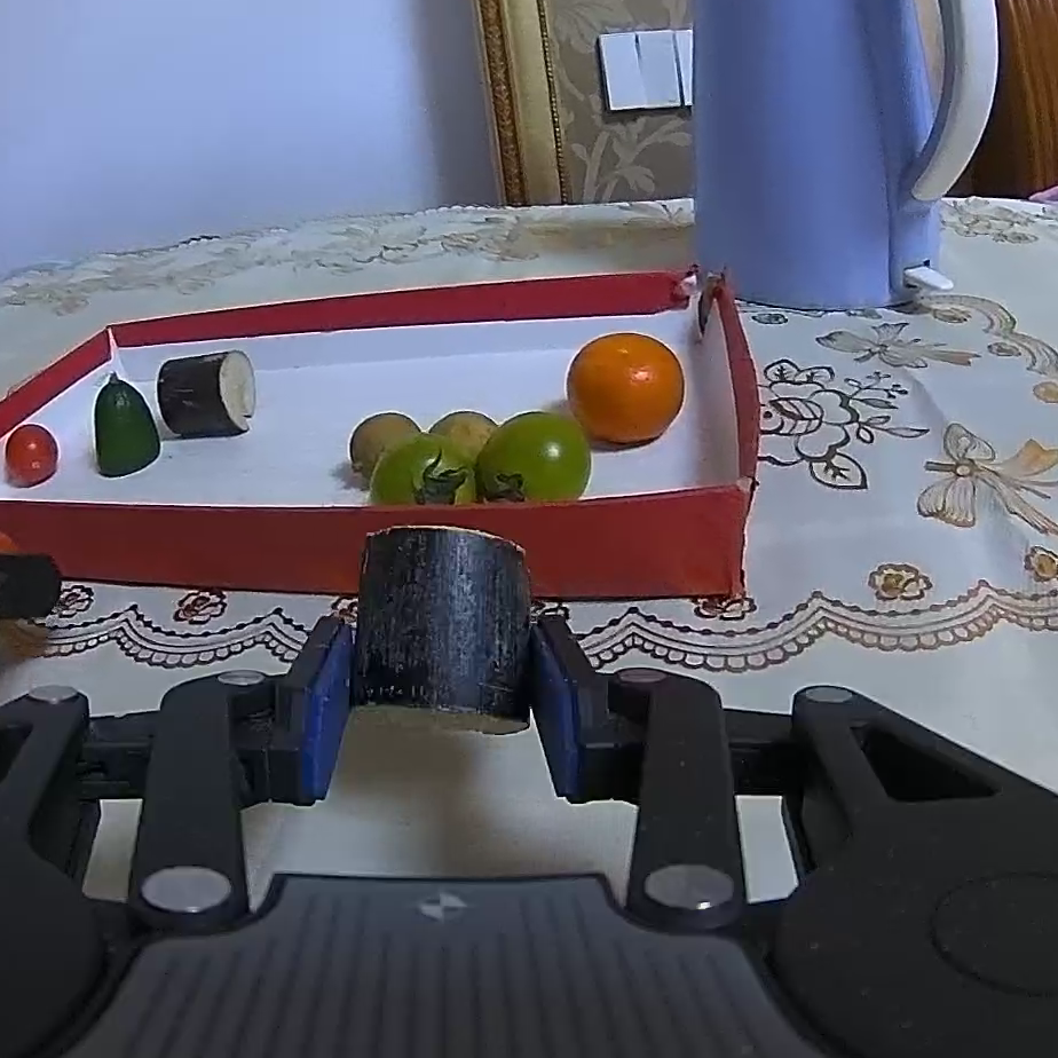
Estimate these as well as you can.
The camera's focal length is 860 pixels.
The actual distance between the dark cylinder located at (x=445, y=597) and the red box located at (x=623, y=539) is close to 0.107 m.
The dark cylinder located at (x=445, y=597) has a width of 0.027 m.
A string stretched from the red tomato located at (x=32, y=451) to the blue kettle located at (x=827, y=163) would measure 0.404 m.
